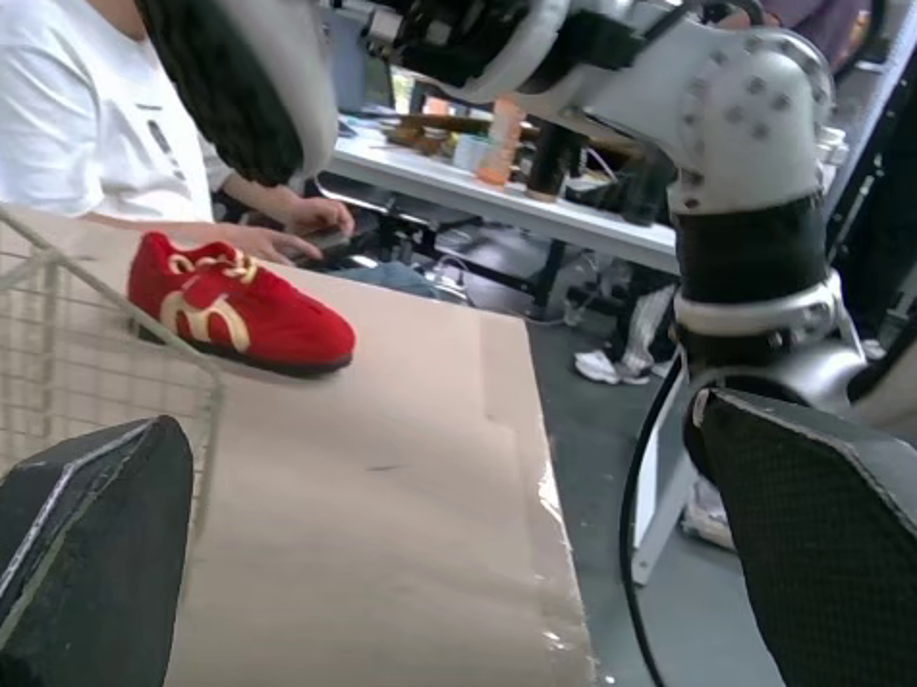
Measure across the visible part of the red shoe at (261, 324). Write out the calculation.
Real size ≈ 16.0 cm
Opposite edges: (137, 253), (336, 367)
Size in pixels = √((336 - 137)² + (367 - 253)²) = 229 px
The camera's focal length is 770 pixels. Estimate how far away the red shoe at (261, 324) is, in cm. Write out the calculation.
Distance = focal length × real size / size in pixels = 770 × 16.0 / 229 = 53.8 cm
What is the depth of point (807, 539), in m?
0.08
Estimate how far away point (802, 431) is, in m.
0.08
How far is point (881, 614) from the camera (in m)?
0.07
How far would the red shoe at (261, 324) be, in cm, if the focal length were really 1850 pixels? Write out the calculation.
Distance = focal length × real size / size in pixels = 1850 × 16.0 / 229 = 129.3 cm
